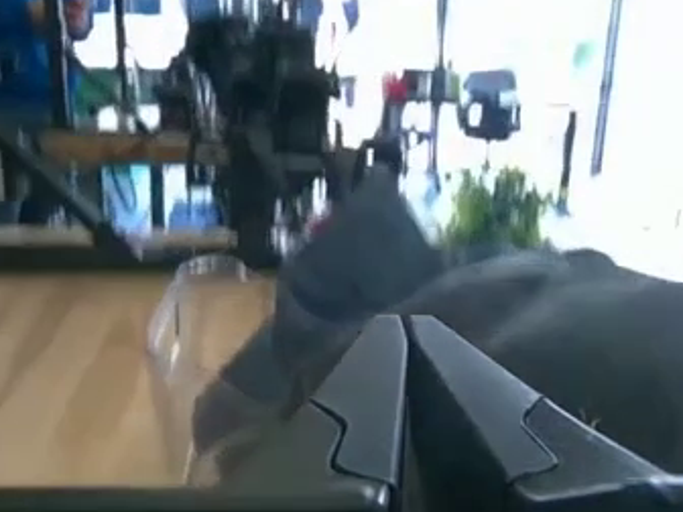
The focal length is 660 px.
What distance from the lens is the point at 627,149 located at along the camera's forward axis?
136.89 inches

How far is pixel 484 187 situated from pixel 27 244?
1.690 ft

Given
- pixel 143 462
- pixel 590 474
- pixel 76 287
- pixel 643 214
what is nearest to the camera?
pixel 590 474

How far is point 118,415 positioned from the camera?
1.561ft

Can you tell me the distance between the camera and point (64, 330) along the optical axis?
612 mm

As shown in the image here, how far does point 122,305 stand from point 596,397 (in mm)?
571

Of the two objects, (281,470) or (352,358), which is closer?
(281,470)

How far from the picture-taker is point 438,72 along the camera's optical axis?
332.4 centimetres

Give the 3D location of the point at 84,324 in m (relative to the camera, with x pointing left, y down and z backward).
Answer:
(0.242, 0.064, -0.629)

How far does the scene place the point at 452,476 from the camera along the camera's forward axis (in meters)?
0.08

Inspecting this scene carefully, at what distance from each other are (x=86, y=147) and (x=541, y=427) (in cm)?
152.0

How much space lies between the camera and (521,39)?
131.10 inches

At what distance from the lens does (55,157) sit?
1.45 m

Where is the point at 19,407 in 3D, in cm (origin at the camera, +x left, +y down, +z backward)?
(23.1, 10.9, -48.1)

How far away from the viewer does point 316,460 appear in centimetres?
6.2

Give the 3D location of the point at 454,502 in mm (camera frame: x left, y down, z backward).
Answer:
(-14, 30, -80)

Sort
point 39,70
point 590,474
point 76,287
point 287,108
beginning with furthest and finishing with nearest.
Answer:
point 39,70, point 76,287, point 287,108, point 590,474

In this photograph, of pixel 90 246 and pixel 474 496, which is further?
pixel 90 246

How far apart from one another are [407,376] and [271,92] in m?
0.53

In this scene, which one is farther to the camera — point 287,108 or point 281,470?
point 287,108

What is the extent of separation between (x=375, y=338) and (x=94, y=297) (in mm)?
653

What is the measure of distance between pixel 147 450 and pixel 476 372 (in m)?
0.40

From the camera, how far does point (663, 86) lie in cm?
341.2
